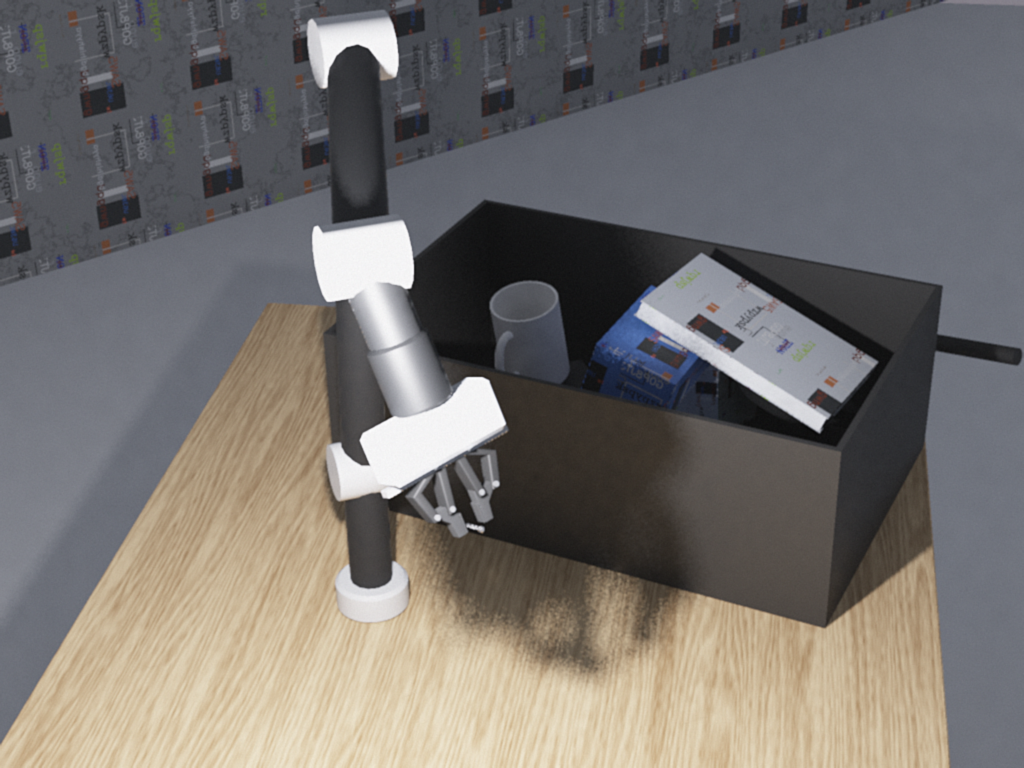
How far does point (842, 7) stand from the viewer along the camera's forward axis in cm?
610.1

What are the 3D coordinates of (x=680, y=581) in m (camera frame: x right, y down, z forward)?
(0.183, 0.215, 1.922)

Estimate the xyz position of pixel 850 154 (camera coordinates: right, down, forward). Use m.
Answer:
(0.997, -0.676, 5.210)

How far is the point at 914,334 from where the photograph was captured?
1.968 m

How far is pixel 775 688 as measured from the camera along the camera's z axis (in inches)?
70.13

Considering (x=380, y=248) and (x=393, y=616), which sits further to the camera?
(x=393, y=616)

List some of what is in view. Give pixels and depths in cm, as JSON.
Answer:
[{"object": "mug", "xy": [529, 331], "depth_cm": 207.1}]

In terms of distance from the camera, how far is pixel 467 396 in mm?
1416

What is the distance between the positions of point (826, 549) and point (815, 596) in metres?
0.063

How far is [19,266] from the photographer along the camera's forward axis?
4.565m

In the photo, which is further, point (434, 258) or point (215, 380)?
point (215, 380)

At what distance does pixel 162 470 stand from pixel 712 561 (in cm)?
212.3

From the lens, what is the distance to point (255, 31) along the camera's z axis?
4717 mm

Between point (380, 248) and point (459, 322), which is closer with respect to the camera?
point (380, 248)

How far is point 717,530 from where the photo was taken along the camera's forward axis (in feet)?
6.125

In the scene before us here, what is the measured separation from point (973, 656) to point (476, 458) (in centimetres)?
155.9

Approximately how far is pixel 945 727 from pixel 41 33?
3.288 meters

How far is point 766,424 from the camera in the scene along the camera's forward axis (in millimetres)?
2216
